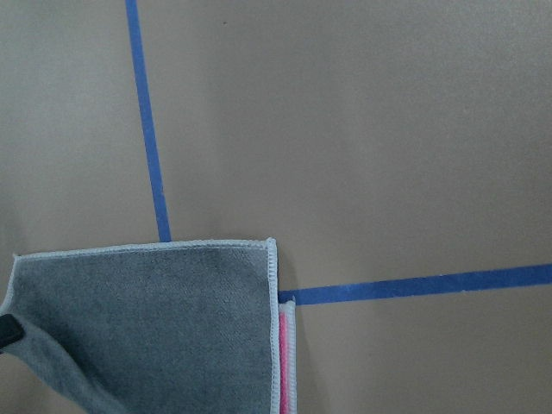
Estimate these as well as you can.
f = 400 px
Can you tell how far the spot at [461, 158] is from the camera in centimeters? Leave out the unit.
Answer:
21.6
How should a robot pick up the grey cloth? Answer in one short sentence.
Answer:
Pinch it gently by an edge or corner and lift it slowly.
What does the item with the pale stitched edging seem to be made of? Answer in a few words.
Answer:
Soft fabric, like towelling
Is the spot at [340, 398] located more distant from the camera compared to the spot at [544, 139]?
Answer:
yes
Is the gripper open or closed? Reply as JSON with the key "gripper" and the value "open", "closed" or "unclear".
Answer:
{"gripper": "unclear"}
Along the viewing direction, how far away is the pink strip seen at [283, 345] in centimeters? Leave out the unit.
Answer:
24.8
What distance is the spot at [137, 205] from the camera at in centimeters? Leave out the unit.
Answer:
29.6
